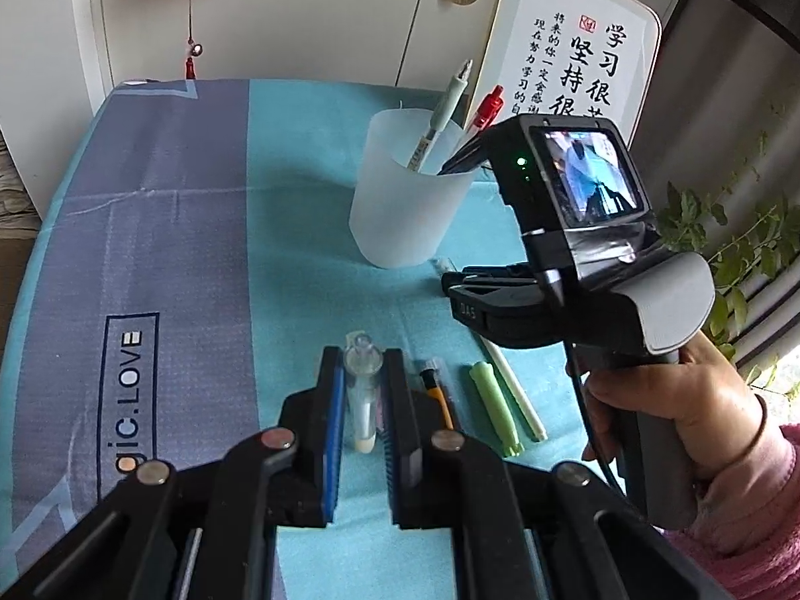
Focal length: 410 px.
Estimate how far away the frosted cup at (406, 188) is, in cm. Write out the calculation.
Actual size: about 7.0 cm
Edges: (358, 178), (462, 201)
Size in pixels = sqrt((462 - 358)^2 + (201 - 178)^2) = 107 px
Distance from the camera = focal length * actual size / size in pixels = 410 * 7.0 / 107 = 26.8 cm
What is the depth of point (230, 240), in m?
0.287
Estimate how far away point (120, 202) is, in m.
0.285
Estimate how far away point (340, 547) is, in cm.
17.8
